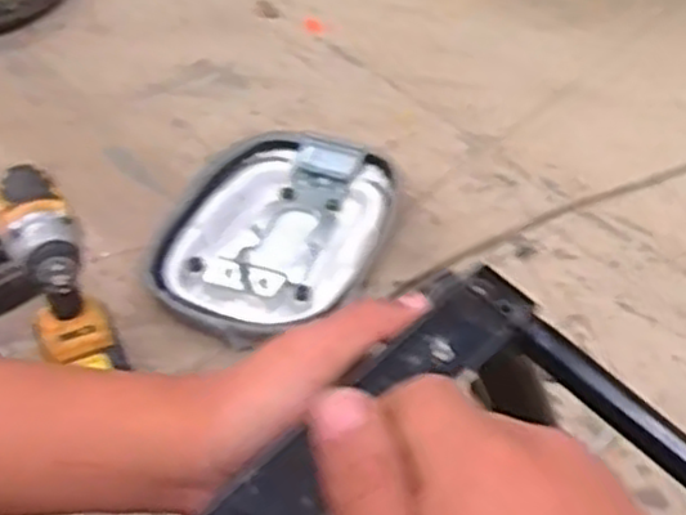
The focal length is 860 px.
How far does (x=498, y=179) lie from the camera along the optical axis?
1.309 metres

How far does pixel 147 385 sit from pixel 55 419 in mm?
35

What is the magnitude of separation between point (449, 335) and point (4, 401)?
18.0 centimetres

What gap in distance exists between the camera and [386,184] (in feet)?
4.067

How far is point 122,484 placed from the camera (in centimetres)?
36.9

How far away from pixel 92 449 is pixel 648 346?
0.833 m

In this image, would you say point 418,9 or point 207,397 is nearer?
point 207,397

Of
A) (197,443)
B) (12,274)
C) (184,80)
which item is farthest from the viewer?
(184,80)

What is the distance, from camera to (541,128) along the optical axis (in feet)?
4.554

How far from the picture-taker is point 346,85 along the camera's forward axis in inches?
58.10

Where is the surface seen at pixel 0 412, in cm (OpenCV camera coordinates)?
(-13.0, 6.1, 35.9)

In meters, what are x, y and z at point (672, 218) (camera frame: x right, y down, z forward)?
(0.490, -0.058, 1.208)

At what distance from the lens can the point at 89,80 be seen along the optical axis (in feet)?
4.872

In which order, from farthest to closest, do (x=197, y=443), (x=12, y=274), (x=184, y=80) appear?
(x=184, y=80) → (x=12, y=274) → (x=197, y=443)

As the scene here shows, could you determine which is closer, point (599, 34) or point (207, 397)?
point (207, 397)

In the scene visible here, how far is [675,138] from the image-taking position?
1.345 metres

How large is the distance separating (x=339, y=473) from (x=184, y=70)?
4.407 feet

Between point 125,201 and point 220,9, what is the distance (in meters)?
0.597

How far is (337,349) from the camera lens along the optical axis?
0.368m

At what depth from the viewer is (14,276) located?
111.2cm

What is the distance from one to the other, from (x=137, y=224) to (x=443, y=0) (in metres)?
0.858

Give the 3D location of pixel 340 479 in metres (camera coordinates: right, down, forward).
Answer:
(0.000, 0.062, 0.240)

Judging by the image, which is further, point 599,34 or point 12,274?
point 599,34
